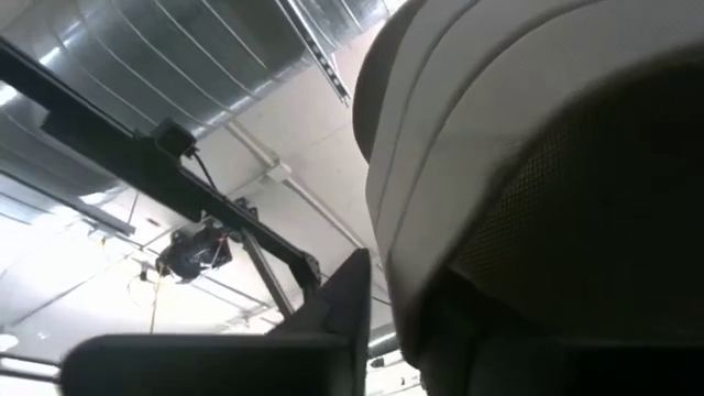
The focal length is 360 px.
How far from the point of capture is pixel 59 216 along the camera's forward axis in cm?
122.9

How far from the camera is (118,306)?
206.6cm

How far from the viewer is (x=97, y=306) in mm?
2021

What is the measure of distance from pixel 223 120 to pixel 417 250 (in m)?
1.211

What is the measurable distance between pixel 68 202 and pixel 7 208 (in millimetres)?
168

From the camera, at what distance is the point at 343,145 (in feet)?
6.056

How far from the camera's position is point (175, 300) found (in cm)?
214.0

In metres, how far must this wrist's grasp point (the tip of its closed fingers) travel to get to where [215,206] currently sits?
0.495

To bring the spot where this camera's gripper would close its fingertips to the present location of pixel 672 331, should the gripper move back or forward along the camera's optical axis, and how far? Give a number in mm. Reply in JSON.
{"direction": "forward", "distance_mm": 33}

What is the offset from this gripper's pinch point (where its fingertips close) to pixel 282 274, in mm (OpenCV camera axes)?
(-156, 134, 622)

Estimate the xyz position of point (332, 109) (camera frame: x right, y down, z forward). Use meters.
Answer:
(-0.096, -0.429, 1.691)

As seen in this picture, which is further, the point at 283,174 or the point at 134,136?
the point at 283,174

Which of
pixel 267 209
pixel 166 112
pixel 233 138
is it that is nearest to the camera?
pixel 166 112

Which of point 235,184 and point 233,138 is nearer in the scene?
point 233,138

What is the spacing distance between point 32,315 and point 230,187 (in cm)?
133.4

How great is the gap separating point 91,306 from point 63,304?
131 millimetres

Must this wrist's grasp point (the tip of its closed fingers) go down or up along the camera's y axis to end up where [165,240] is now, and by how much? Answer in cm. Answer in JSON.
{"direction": "down", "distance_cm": 19.4}

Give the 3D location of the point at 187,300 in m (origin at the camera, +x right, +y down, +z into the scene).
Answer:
(-1.011, 0.616, 2.169)

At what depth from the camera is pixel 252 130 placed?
65.45 inches

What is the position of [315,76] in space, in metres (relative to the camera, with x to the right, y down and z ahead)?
(-0.166, -0.542, 1.563)

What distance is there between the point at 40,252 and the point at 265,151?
3.853 ft

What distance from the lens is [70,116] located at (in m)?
0.395

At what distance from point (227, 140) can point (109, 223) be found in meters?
0.593

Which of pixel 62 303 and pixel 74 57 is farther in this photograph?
pixel 62 303

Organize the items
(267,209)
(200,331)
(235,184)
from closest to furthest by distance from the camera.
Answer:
1. (235,184)
2. (267,209)
3. (200,331)

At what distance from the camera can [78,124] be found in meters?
0.403

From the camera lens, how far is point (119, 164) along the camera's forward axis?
0.446m
